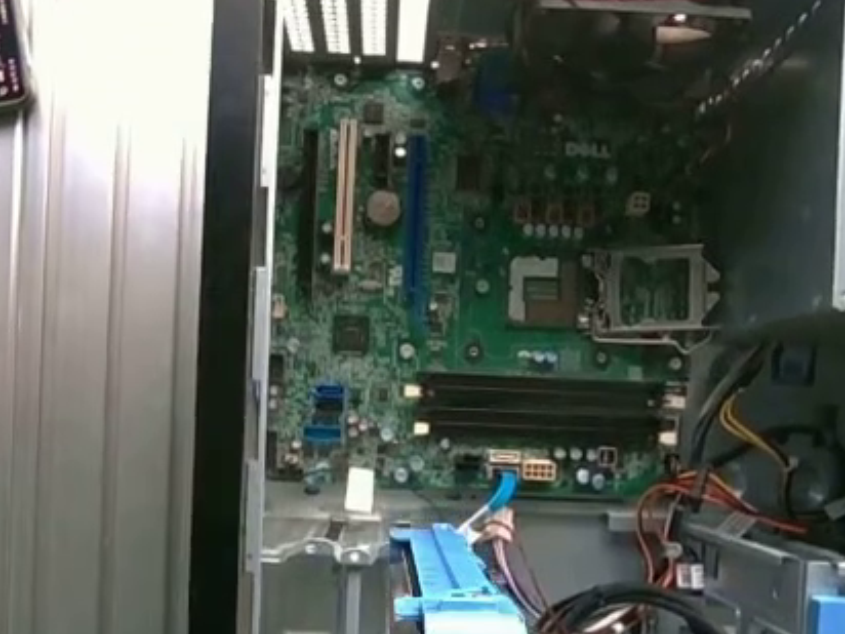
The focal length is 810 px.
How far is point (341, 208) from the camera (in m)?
0.45
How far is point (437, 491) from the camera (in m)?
0.47
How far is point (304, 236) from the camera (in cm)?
46.7
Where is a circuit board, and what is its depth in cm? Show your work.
Pixel: (435, 355)
Endpoints: (480, 482), (496, 113)
Span in pixels = √((496 − 480)² + (482 − 113)²) = 369 px
Physical span ≈ 21.4 cm
Distance = focal length × physical span ÷ span in pixels = 810 × 21.4 ÷ 369 = 47.0 cm
